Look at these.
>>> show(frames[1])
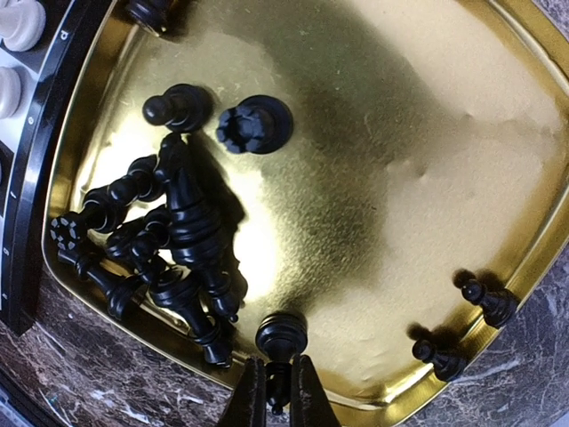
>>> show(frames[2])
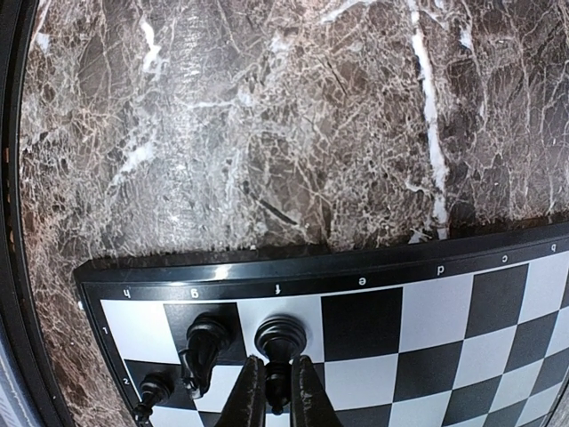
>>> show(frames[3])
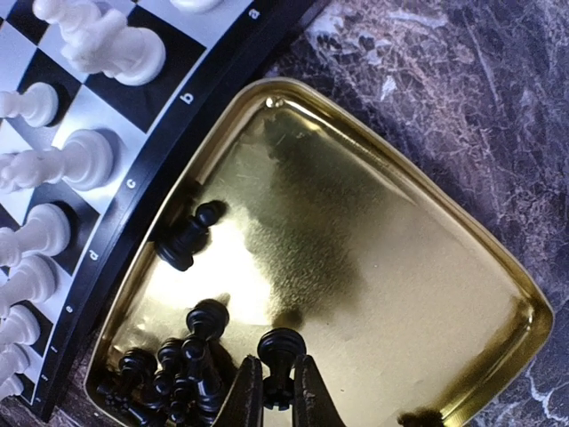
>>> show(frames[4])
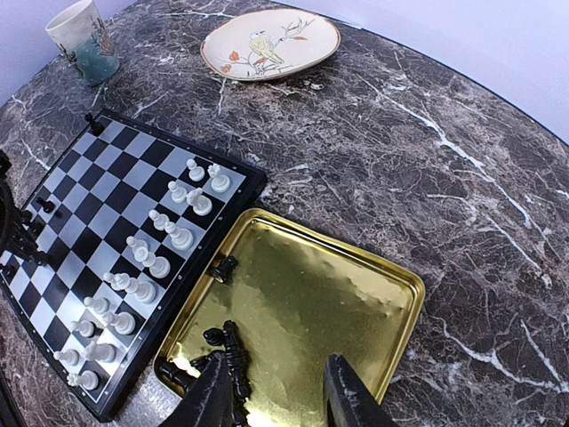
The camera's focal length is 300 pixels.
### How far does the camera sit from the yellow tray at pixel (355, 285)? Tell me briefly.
The depth of the yellow tray at pixel (355, 285) is 24.3cm.

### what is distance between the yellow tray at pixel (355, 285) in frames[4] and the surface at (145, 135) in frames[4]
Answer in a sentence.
Measured in 3D, the distance from the yellow tray at pixel (355, 285) in frames[4] to the surface at (145, 135) in frames[4] is 28.5cm.

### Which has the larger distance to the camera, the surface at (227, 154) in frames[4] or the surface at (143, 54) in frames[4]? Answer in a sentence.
Between the surface at (143, 54) in frames[4] and the surface at (227, 154) in frames[4], the one that lies farther from the camera is the surface at (143, 54) in frames[4].

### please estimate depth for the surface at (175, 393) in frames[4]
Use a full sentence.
The distance from the camera to the surface at (175, 393) in frames[4] comes out to 20.4cm.

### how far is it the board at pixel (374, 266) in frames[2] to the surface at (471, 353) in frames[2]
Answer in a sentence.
The real-world distance between the board at pixel (374, 266) in frames[2] and the surface at (471, 353) in frames[2] is approximately 7.0cm.

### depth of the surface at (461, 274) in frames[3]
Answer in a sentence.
In camera coordinates, the surface at (461, 274) in frames[3] has a depth of 10.6cm.

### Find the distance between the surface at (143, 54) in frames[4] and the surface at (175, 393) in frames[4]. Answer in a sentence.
The direct distance between the surface at (143, 54) in frames[4] and the surface at (175, 393) in frames[4] works out to 52.5cm.

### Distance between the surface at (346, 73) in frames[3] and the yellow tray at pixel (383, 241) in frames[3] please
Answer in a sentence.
The Euclidean distance from the surface at (346, 73) in frames[3] to the yellow tray at pixel (383, 241) in frames[3] measures 6.0cm.

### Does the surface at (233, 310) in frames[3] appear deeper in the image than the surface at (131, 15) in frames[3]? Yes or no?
Yes.

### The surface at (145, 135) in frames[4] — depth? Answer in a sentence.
The surface at (145, 135) in frames[4] appears at a camera distance of 33.4cm.

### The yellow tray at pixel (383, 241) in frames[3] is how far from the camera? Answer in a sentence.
The depth at the yellow tray at pixel (383, 241) in frames[3] is 10.4cm.

